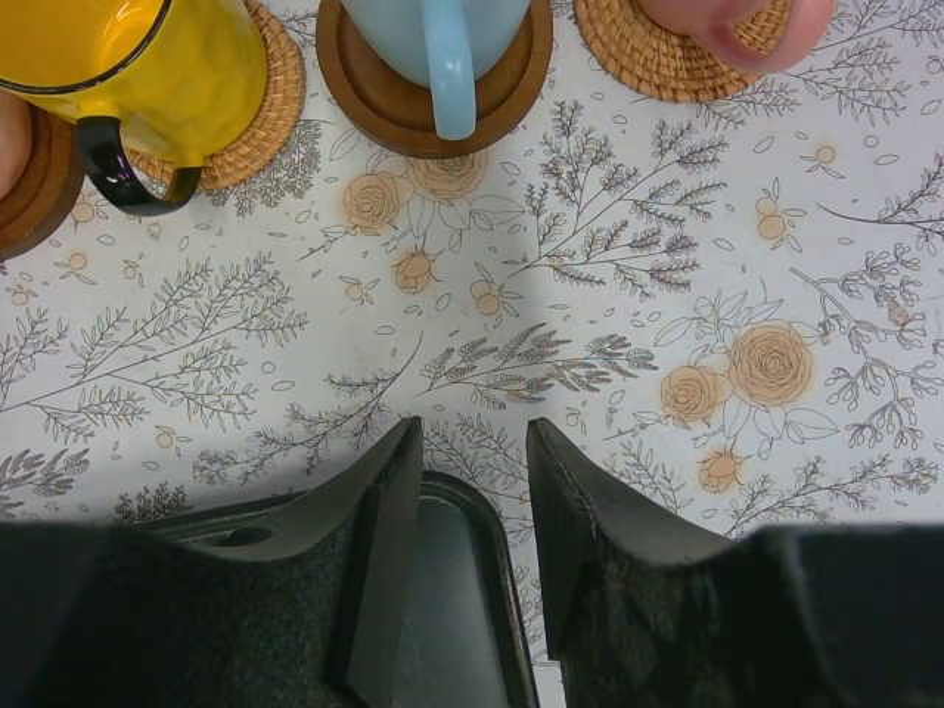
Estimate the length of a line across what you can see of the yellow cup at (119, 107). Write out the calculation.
Actual size ~ 8.4 cm
Edges: (40, 107), (258, 107)
Apparent size = 258 - 40 = 218 px
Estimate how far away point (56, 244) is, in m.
0.28
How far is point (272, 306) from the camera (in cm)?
27.6
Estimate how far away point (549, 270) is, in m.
0.27
